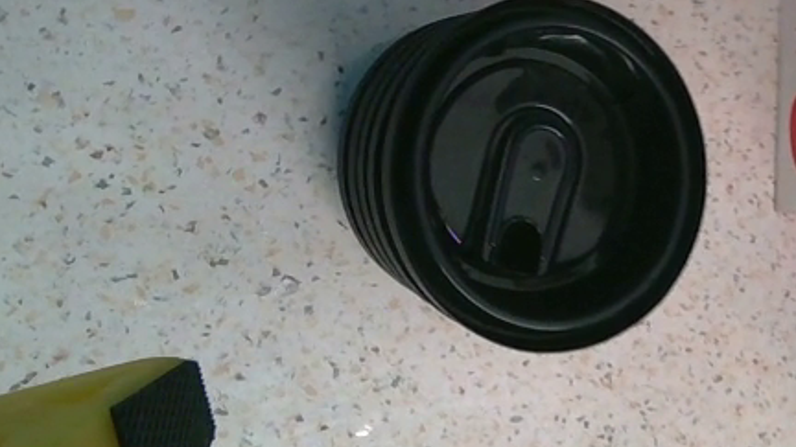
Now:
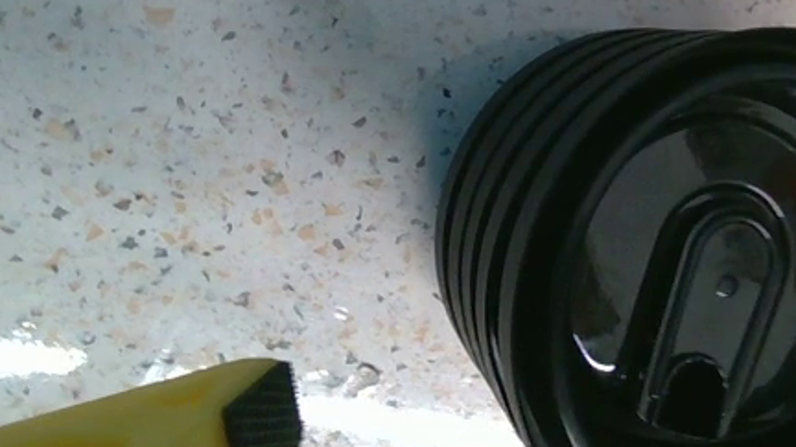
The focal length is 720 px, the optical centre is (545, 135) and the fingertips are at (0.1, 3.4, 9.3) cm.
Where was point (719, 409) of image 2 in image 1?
[539, 254]
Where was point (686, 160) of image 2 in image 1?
[503, 91]
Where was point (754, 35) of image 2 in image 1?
[535, 0]
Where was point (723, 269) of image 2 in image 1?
[534, 160]
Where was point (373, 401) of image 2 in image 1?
[294, 306]
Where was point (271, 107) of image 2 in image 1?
[209, 81]
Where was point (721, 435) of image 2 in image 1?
[541, 272]
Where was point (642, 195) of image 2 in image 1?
[474, 116]
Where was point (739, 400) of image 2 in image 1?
[553, 248]
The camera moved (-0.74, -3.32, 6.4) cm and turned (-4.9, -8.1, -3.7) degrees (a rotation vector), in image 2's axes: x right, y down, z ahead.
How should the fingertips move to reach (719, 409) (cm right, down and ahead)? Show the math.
Same point in image 1: (539, 254)
Lens distortion: small
Without the rotation = (539, 254) rotated by (4.9, 8.1, 3.7) degrees = (635, 195)
Parallax in y = 195 - 409 = -214 px
Pixels from centre = 195 - 135 = 60 px
Depth = (focal length · move down - pixels from centre · move ahead) / parallax = (720 · (-3.32) - 60 · 6.4) / (-214) = (-2390.4 - 384) / (-214) = -2774.4 / (-214) = 13.0 cm
Right of the camera = (x - centre x) · depth / focal length = (719 - 545) · 13.0 / 720 = 3.1 cm
Down from the camera = (y - centre y) · depth / focal length = (409 - 135) · 13.0 / 720 = 4.9 cm
From the fingertips = (right, down, depth) - fingertips = (3.1, 4.9, 13.0) - (0.1, 3.4, 9.3) = (3.0, 1.5, 3.7) cm
Between the fingers? no
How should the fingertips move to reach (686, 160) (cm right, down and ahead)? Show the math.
Same point in image 1: (503, 91)
Lens distortion: small
Without the rotation = (503, 91) rotated by (4.9, 8.1, 3.7) degrees = (610, 29)
Parallax in y = 29 - 160 = -131 px
Pixels from centre = 29 - 135 = -106 px
Depth = (focal length · move down - pixels from centre · move ahead) / parallax = (720 · (-3.32) - (-106) · 6.4) / (-131) = (-2390.4 - (-678.4)) / (-131) = -1712 / (-131) = 13.1 cm
Right of the camera = (x - centre x) · depth / focal length = (686 - 545) · 13.1 / 720 = 2.6 cm
Down from the camera = (y - centre y) · depth / focal length = (160 - 135) · 13.1 / 720 = 0.5 cm
From the fingertips = (right, down, depth) - fingertips = (2.6, 0.5, 13.1) - (0.1, 3.4, 9.3) = (2.5, -2.9, 3.8) cm
Between the fingers? no
